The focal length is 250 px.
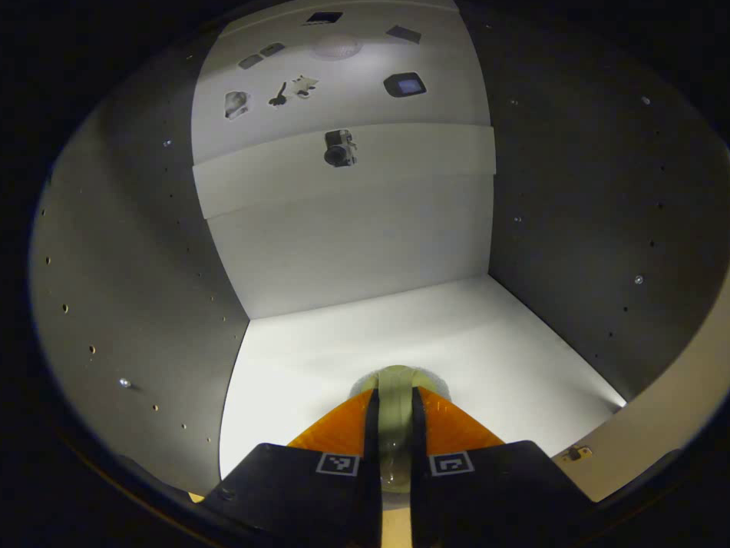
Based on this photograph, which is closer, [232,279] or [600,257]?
[600,257]

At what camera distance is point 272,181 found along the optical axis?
24.2 centimetres

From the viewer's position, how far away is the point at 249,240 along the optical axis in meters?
0.269

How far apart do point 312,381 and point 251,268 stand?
0.555 ft

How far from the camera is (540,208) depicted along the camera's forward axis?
0.662 feet

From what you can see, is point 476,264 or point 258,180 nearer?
point 258,180

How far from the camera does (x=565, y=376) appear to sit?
0.498 ft

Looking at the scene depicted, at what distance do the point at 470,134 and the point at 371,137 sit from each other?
0.414ft

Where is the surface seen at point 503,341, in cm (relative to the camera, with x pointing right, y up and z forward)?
(14.3, -8.1, 21.7)

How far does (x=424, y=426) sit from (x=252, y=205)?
278 millimetres

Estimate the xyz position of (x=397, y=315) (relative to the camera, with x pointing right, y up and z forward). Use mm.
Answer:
(39, -58, 295)

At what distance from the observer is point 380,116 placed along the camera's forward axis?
0.741 feet

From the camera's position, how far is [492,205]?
0.292 m

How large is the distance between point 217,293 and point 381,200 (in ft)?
0.750

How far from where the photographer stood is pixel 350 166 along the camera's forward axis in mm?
248

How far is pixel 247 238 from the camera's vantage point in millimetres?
267

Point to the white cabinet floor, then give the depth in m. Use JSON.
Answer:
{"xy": [487, 342], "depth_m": 0.222}
